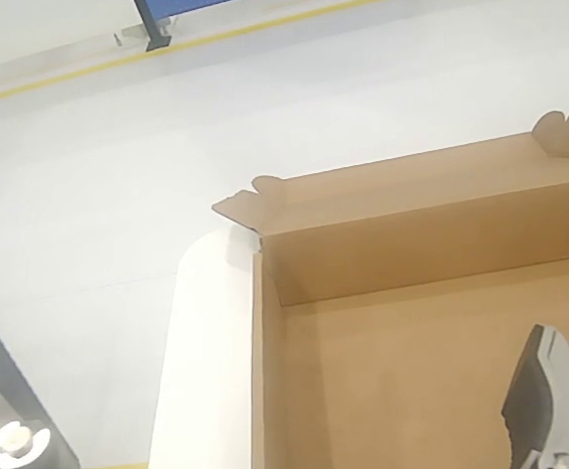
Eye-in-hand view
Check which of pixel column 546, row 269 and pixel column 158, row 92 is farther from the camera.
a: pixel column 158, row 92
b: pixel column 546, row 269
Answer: a
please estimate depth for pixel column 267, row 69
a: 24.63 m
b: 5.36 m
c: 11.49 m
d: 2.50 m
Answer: d
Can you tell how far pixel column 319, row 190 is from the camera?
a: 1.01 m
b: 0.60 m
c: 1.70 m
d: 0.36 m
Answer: b
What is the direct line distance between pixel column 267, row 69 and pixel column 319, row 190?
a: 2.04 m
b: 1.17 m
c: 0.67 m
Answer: a
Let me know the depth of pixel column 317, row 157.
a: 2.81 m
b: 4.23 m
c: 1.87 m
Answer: c
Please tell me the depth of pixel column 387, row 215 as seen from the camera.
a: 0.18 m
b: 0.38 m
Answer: b
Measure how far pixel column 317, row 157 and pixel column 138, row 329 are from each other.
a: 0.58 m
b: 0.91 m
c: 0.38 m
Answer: b
